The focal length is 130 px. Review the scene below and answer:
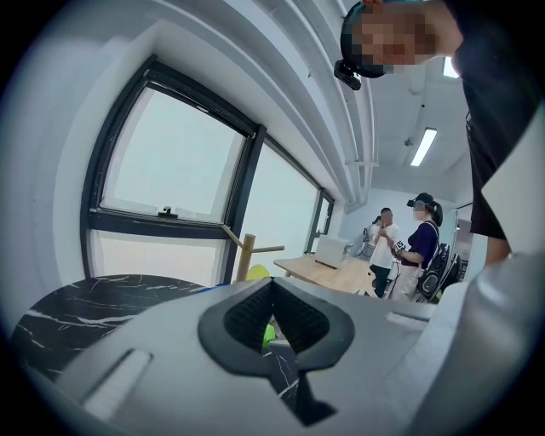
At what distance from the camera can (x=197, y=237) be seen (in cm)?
75.8

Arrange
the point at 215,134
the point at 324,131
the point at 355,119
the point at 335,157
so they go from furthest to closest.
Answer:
the point at 335,157 → the point at 324,131 → the point at 355,119 → the point at 215,134

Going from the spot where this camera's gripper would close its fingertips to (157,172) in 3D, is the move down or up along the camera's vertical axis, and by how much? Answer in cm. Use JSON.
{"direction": "up", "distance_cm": 29.4}

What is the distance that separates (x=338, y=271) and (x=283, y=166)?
1.21 metres

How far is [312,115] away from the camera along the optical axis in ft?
3.13

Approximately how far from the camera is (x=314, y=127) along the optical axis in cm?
109.9

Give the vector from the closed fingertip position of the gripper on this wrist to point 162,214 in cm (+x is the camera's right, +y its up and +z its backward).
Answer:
(-64.8, 5.5, -50.3)

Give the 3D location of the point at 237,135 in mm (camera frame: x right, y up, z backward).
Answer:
(-277, 620, -900)

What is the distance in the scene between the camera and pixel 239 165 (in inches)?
36.31

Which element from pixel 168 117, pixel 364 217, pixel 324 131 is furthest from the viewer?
pixel 364 217

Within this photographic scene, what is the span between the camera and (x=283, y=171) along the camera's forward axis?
1401mm

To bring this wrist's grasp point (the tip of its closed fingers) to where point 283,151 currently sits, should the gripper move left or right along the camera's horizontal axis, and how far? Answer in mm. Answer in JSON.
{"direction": "right", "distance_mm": 104}

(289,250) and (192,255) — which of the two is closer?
(192,255)

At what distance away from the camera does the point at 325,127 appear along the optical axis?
1054 mm

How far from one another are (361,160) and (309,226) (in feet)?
4.36

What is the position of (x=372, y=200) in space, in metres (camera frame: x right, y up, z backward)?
(2.852, 0.399, -3.116)

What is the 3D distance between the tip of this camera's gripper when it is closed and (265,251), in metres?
0.12

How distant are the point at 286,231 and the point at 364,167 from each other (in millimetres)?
1461

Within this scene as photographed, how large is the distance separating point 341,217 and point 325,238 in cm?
208.3

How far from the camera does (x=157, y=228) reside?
1.866 feet

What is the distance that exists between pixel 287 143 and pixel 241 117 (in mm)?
505

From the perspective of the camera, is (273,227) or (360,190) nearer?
(273,227)

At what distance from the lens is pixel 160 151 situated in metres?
0.55

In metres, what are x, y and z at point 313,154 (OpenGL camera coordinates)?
(0.423, 0.614, -1.212)

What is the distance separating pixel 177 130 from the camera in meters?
0.59

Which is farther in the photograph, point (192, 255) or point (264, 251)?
point (192, 255)

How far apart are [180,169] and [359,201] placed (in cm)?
398.8
